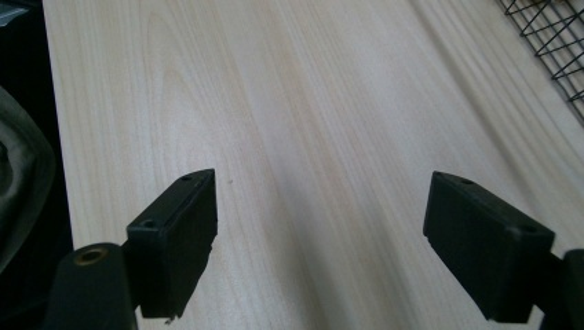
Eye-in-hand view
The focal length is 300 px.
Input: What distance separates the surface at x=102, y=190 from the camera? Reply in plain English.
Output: From the viewpoint of this photo, the surface at x=102, y=190 is 15.7 centimeters away.
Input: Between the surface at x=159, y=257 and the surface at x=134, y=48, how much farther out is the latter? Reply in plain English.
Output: Along the depth axis, the surface at x=134, y=48 lies beyond the surface at x=159, y=257 by 11.4 centimeters.
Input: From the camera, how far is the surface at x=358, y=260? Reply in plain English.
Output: The surface at x=358, y=260 appears at a camera distance of 13.3 centimeters.
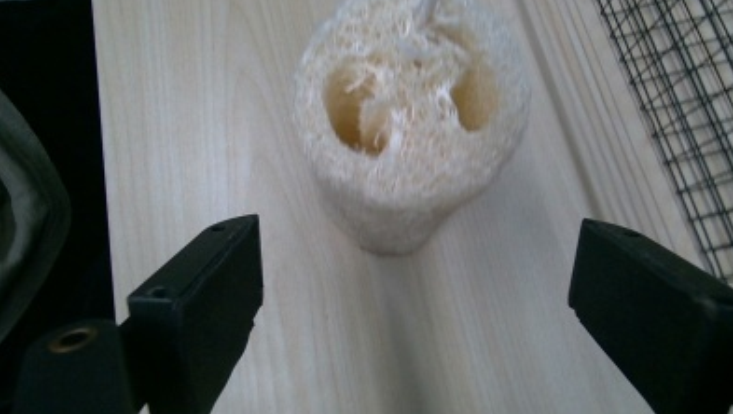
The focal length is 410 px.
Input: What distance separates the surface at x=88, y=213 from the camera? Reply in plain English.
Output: From the viewpoint of this photo, the surface at x=88, y=213 is 28.8 centimeters away.
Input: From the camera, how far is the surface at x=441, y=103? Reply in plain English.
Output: The surface at x=441, y=103 appears at a camera distance of 9.8 centimeters.
